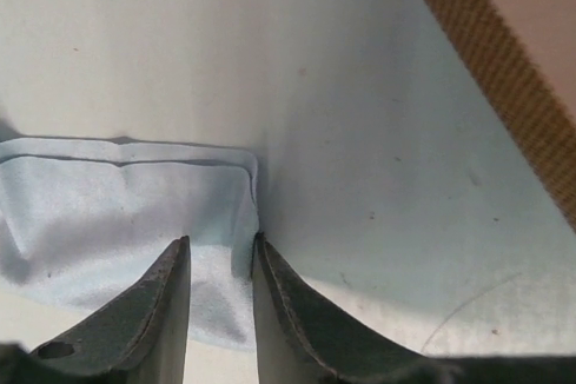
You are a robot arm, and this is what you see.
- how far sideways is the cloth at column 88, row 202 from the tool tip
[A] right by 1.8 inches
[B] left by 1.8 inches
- [B]
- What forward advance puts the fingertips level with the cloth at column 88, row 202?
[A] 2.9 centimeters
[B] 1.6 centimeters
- [A]
